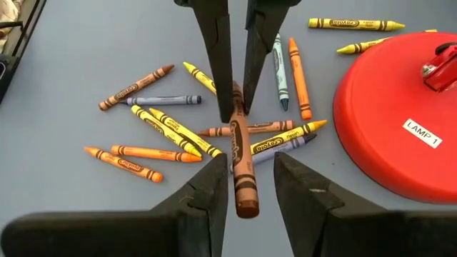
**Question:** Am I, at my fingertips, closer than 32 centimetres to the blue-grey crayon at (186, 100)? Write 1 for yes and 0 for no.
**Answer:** 1

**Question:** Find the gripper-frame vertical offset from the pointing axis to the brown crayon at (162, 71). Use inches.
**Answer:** up 0.9 inches

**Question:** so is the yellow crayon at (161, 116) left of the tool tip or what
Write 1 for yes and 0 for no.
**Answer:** 1

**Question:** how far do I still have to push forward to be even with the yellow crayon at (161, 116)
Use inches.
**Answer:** 5.0 inches

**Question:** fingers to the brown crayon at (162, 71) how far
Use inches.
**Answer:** 7.2 inches

